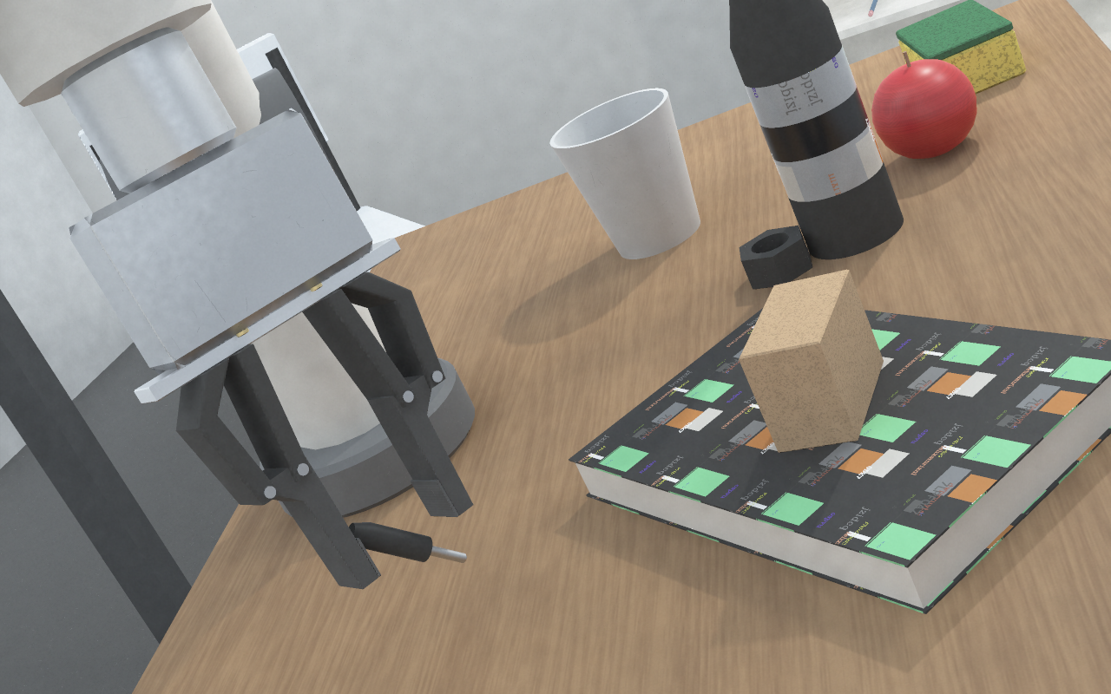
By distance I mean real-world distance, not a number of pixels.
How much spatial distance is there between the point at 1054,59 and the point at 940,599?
22.66 inches

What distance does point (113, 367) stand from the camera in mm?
4415

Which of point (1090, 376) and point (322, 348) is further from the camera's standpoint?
point (322, 348)

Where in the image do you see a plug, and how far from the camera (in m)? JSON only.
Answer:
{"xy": [401, 543], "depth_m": 0.551}

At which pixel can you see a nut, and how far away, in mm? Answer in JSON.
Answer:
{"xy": [775, 257], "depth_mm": 846}

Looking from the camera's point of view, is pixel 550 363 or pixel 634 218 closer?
pixel 550 363

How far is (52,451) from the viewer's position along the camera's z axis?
228.2 centimetres

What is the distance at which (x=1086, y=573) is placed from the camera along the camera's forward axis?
1.717 ft

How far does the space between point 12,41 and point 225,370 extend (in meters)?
0.13

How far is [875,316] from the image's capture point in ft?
2.35

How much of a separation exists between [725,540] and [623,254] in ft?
1.29

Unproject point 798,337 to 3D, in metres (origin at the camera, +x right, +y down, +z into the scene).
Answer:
(0.104, -0.004, 0.613)

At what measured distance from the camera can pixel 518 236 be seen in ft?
3.77

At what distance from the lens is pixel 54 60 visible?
477mm

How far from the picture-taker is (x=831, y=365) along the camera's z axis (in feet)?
2.00

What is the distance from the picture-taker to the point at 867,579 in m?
0.56

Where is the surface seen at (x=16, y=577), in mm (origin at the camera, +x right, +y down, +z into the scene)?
(-1223, 522, 3231)

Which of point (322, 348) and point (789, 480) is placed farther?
point (322, 348)

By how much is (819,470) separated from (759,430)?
0.06m
